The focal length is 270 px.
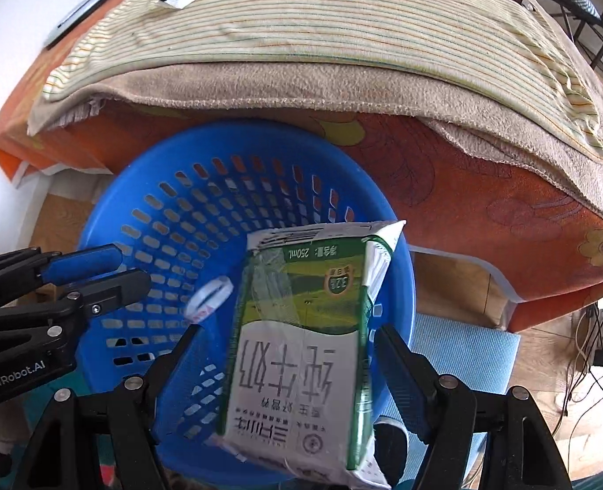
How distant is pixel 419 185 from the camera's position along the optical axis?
0.165m

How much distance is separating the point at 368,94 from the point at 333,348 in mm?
112

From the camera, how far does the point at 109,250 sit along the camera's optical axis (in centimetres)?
14.6

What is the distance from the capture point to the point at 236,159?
0.685 feet

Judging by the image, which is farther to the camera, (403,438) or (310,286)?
(403,438)

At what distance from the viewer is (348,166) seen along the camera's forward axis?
15.5 cm

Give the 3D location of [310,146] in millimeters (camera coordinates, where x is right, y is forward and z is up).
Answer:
(6, 162, 62)

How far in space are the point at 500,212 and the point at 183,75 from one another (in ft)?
0.724

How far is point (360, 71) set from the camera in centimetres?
11.3

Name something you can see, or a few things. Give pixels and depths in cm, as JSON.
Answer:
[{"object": "striped cover", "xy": [340, 28], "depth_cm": 12.0}, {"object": "orange flowered sheet", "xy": [494, 196], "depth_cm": 13.6}, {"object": "milk carton", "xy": [306, 351], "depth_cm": 9.7}, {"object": "tan blanket", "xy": [296, 91], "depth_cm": 11.7}]

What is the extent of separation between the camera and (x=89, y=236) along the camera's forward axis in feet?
0.556

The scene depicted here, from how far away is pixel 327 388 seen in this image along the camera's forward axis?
8.8cm

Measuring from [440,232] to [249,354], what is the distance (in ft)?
0.638

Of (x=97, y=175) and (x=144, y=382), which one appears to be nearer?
(x=144, y=382)

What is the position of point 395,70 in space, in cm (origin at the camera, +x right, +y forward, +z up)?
(4.8, 11.1, 8.9)

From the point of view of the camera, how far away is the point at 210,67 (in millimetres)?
125

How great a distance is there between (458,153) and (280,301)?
0.378 ft

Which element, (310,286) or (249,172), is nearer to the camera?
(310,286)
